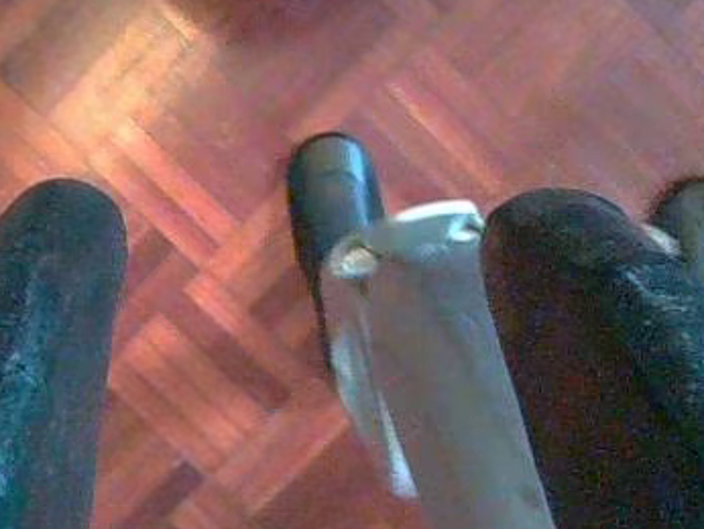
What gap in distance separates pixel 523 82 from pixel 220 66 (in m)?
0.23

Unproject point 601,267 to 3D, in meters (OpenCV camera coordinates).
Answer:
(0.023, 0.000, 0.082)

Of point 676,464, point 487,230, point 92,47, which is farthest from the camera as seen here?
point 92,47

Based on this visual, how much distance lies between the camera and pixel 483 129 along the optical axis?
24.74 inches

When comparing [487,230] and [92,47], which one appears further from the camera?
[92,47]

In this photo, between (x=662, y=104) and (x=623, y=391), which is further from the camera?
(x=662, y=104)

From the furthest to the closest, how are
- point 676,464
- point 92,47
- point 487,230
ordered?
point 92,47, point 487,230, point 676,464

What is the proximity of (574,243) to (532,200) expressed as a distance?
0.01 meters

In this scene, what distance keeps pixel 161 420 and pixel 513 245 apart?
58.4 cm

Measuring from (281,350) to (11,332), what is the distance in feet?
1.92

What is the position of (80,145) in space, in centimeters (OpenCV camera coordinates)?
(-21.0, -9.1, 60.4)

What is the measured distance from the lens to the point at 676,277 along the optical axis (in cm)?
7.9

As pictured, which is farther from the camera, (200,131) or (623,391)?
(200,131)

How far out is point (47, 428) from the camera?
2.46 inches

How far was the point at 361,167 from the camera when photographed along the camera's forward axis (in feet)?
1.99

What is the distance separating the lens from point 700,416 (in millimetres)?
67

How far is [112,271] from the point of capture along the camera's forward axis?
3.57 inches

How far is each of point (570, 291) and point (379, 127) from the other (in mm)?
548

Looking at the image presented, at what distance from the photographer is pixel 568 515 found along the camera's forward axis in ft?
0.29

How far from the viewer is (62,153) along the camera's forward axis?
0.60 m

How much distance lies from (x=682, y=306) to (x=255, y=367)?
58.5 centimetres

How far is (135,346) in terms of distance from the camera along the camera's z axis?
0.63 meters

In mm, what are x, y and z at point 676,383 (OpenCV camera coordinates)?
(25, 9, 69)
